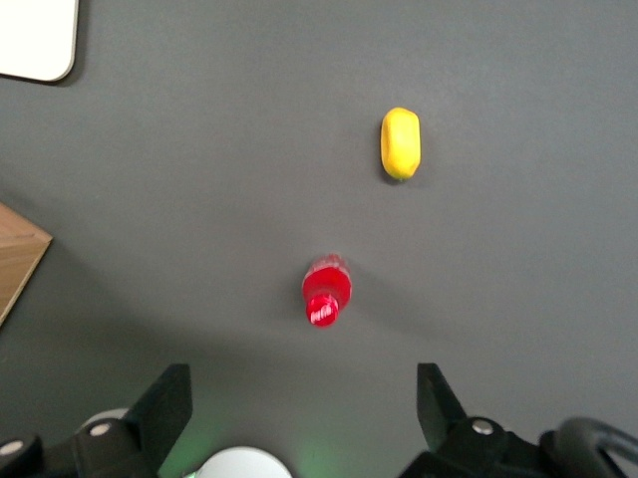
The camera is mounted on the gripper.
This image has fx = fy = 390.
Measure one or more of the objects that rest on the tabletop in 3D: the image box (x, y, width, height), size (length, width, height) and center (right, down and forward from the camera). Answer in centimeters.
1. red bottle: [302, 254, 50, 74], [4.6, 4.2, 18.8], [0.9, 4.2, 41.5] cm

